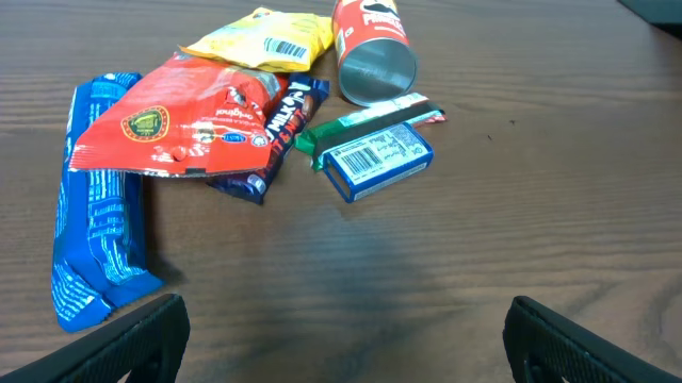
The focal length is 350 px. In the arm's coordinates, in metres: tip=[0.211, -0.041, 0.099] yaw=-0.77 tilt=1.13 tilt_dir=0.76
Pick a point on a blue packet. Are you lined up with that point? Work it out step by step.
Blue packet: at (102, 278)
Spot straight below the gripper: below the picture
Gap right in the picture ≈ -0.116 m
Gap up in the picture ≈ 0.041 m
Picture right, in the arm's axes = (cos(yaw), sin(yaw)) = (cos(-0.77), sin(-0.77)) = (0.718, -0.696)
Picture up, in the arm's axes = (-sin(yaw), cos(yaw)) = (0.696, 0.718)
Move = gap right × picture right + gap up × picture up = -0.116 × (0.718, -0.696) + 0.041 × (0.696, 0.718) = (-0.055, 0.110) m
Goal = tip + move = (0.211, -0.041) + (-0.055, 0.110) = (0.156, 0.069) m
Length of the move = √((-0.055)² + 0.110²) = 0.123 m
Lined up (within 0.02 m)? 0.123 ≥ 0.02, so no
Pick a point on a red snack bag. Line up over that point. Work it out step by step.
Red snack bag: at (181, 129)
Spot straight below the gripper: below the picture
Gap right in the picture ≈ -0.096 m
Gap up in the picture ≈ 0.130 m
Picture right, in the arm's axes = (cos(yaw), sin(yaw)) = (cos(-0.77), sin(-0.77)) = (0.718, -0.696)
Picture up, in the arm's axes = (-sin(yaw), cos(yaw)) = (0.696, 0.718)
Move = gap right × picture right + gap up × picture up = -0.096 × (0.718, -0.696) + 0.130 × (0.696, 0.718) = (0.022, 0.160) m
Goal = tip + move = (0.211, -0.041) + (0.022, 0.160) = (0.233, 0.119) m
Length of the move = √(0.022² + 0.160²) = 0.162 m
Already lined up (within 0.02 m)? 0.162 ≥ 0.02, so no
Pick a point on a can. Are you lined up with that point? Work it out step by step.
Can: at (375, 53)
Spot straight below the gripper: below the picture
Gap right in the picture ≈ 0.030 m
Gap up in the picture ≈ 0.227 m
Picture right, in the arm's axes = (cos(yaw), sin(yaw)) = (cos(-0.77), sin(-0.77)) = (0.718, -0.696)
Picture up, in the arm's axes = (-sin(yaw), cos(yaw)) = (0.696, 0.718)
Move = gap right × picture right + gap up × picture up = 0.030 × (0.718, -0.696) + 0.227 × (0.696, 0.718) = (0.180, 0.142) m
Goal = tip + move = (0.211, -0.041) + (0.180, 0.142) = (0.391, 0.101) m
Length of the move = √(0.180² + 0.142²) = 0.229 m
Lined up (within 0.02 m)? 0.229 ≥ 0.02, so no
